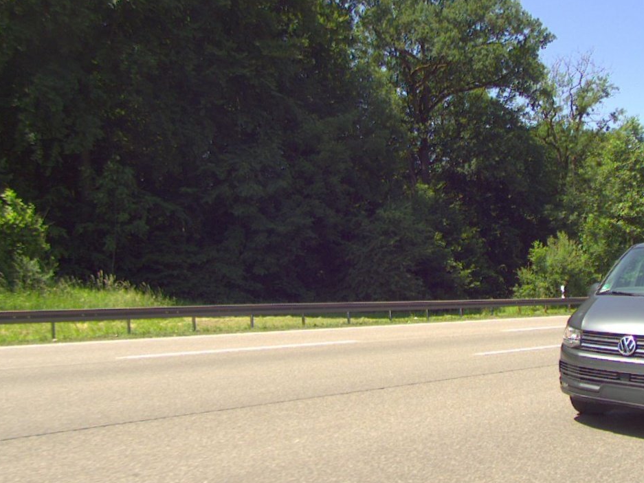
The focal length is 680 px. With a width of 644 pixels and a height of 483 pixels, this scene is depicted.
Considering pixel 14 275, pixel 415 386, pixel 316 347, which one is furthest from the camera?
pixel 14 275

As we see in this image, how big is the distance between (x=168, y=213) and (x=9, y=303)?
14.3 meters

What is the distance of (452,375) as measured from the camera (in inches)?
400

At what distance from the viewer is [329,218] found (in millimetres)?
35514

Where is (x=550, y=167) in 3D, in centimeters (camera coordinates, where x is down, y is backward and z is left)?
(-601, -5722, -1919)

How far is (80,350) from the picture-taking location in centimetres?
1429

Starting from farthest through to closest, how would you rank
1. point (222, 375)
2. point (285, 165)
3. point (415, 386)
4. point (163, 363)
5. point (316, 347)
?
point (285, 165) → point (316, 347) → point (163, 363) → point (222, 375) → point (415, 386)

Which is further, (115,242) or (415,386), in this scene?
(115,242)

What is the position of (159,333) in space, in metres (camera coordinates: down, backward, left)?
(2.40, -18.42, 4.36)

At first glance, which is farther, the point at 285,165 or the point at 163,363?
the point at 285,165

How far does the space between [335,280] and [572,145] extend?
31840mm

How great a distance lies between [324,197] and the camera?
39708 millimetres

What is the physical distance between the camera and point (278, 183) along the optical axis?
34017 mm

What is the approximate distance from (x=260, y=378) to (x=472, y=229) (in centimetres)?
4077

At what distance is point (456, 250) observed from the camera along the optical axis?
45243 millimetres

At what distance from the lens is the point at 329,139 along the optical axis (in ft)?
125

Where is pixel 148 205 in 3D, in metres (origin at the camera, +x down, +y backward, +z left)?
(-1.53, -31.22, 7.84)

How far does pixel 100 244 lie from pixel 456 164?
2953 cm

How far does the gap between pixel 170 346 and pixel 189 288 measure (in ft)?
61.1

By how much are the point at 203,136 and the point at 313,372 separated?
24.1 meters

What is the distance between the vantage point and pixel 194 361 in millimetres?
12237

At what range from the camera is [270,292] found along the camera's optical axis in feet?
122

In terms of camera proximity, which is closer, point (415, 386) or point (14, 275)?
point (415, 386)
